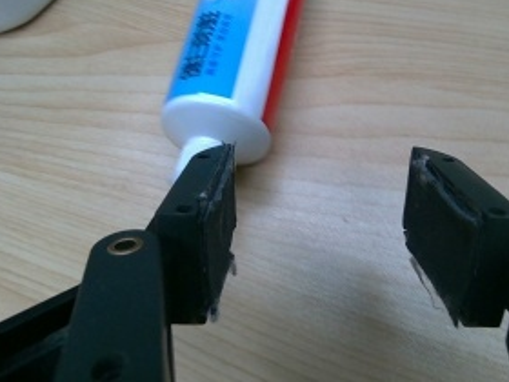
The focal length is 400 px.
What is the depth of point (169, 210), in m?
0.075
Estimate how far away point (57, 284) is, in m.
0.130
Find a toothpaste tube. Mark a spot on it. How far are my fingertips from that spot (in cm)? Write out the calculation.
Where the fingertips would meet: pixel (319, 194), depth ≈ 11.2 cm
Toothpaste tube: pixel (244, 46), depth ≈ 13.4 cm
Ahead = object depth − fingertip depth = 13.4 − 11.2 = 2.2 cm
Right of the fingertips ≈ -2.4 cm
Down from the fingertips ≈ -4.9 cm
Distance = √(ahead² + right² + down²) = √(2.2² + (-2.4)² + (-4.9)²) = 5.9 cm
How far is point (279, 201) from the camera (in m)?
0.143
